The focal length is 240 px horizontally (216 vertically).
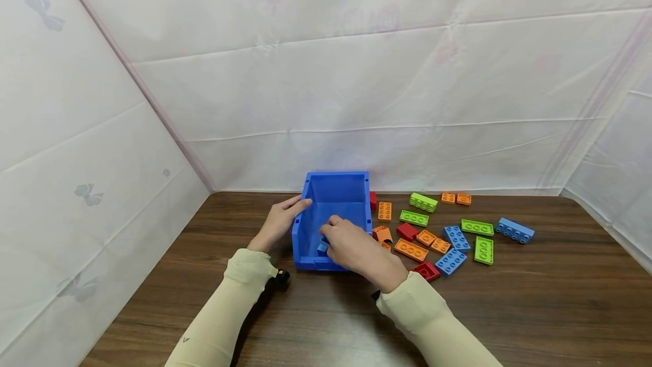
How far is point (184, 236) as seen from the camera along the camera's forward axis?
598mm

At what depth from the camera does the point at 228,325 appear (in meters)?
0.359

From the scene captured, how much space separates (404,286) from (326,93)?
1.398 ft

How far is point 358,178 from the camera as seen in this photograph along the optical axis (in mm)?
587

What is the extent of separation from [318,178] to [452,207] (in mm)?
357

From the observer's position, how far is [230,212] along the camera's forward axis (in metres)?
0.665

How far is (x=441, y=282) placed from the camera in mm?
467

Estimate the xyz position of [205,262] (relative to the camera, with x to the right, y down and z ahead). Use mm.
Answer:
(-287, 198, 536)

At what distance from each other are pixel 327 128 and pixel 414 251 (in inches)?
14.30

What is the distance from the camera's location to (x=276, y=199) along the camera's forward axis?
0.710 meters

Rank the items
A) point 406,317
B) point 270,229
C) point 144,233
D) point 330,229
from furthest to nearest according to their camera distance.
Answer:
point 144,233, point 270,229, point 330,229, point 406,317

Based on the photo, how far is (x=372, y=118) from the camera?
54.0cm

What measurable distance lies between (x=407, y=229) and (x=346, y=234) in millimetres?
237

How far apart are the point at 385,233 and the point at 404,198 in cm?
16.7

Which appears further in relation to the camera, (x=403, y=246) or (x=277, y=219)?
(x=403, y=246)

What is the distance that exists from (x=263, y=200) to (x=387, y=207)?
1.152 feet

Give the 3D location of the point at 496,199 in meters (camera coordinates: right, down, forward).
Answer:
(0.429, 0.048, 0.633)

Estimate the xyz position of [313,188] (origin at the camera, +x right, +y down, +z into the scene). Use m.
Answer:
(-0.052, 0.016, 0.612)

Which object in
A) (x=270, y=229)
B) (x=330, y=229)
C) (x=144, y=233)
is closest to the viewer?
(x=330, y=229)

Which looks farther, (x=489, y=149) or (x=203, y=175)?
(x=203, y=175)

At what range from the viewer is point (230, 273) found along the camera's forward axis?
0.398 metres

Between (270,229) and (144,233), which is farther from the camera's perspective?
(144,233)

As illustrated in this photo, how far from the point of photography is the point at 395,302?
0.309 meters
